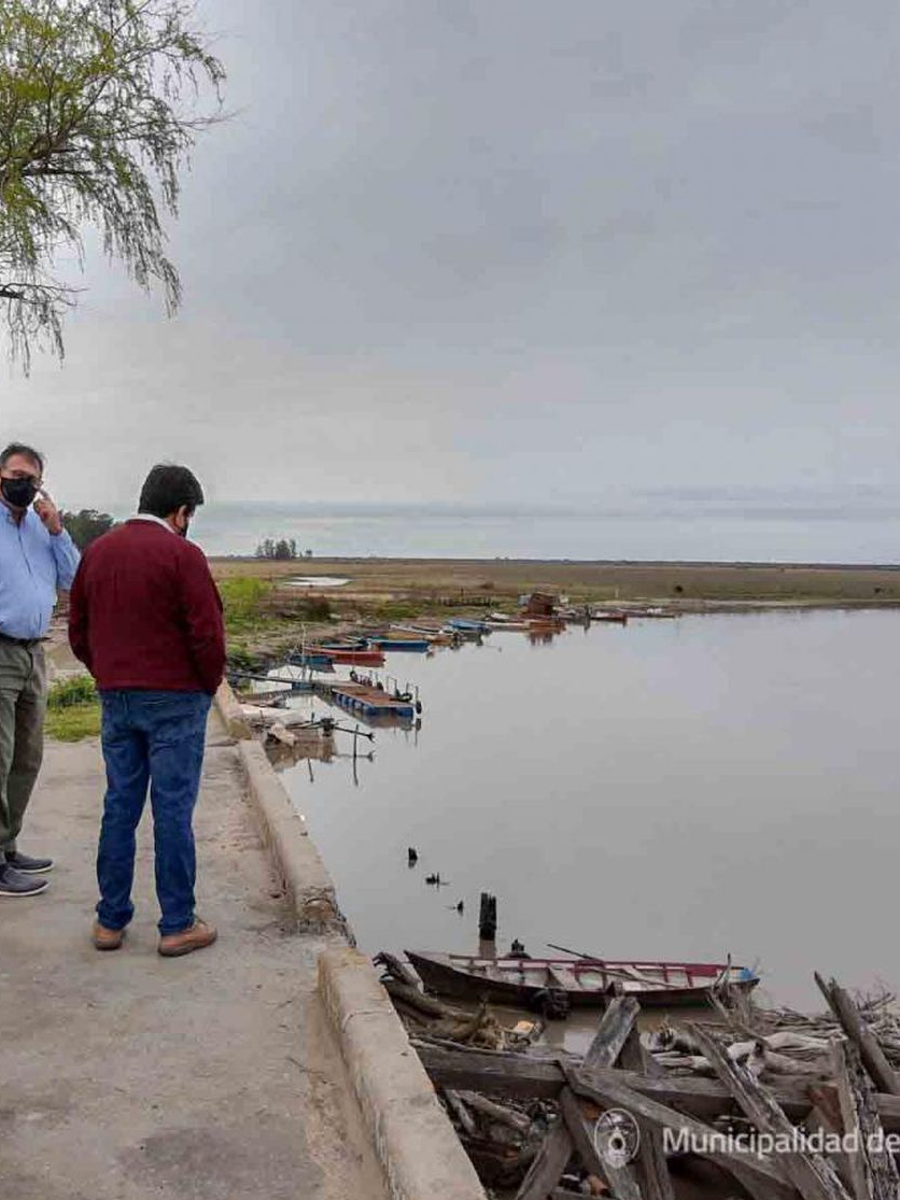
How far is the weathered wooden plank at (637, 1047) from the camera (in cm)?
587.1
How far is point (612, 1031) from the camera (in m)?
5.844
